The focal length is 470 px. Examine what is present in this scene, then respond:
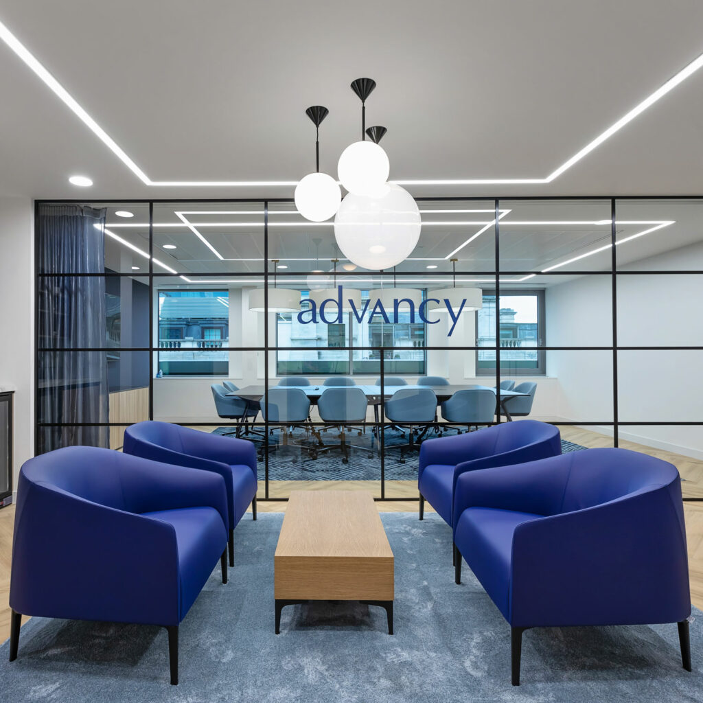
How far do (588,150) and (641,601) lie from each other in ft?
9.09

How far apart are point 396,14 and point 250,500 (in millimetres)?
2825

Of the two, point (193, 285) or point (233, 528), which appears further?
point (193, 285)

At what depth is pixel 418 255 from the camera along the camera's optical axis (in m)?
4.03

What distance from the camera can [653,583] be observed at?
1.75 m

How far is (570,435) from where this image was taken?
4.13 metres

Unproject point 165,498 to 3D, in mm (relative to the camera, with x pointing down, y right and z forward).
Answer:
(789, -1004, 2512)

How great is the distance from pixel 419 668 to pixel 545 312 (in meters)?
3.12

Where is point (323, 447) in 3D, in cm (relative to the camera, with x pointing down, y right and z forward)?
(87, -25, 422)

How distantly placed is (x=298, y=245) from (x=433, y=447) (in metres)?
2.08

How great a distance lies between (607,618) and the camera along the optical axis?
1759 mm

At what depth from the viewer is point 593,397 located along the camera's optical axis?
13.7 feet

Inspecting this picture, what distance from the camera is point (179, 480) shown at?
254cm

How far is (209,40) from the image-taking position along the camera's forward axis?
2.06 metres

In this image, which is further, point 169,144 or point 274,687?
point 169,144

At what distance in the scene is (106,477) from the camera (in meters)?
2.36

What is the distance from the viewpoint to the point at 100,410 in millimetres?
4156

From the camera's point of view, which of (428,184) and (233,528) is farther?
(428,184)

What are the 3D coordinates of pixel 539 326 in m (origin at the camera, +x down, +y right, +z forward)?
(-0.22, 1.66, 4.12)

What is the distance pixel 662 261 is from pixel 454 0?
10.9ft

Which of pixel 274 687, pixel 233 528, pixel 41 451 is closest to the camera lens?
pixel 274 687

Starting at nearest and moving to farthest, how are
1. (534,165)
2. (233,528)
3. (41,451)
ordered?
1. (233,528)
2. (534,165)
3. (41,451)

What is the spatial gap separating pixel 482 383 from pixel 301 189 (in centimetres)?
257
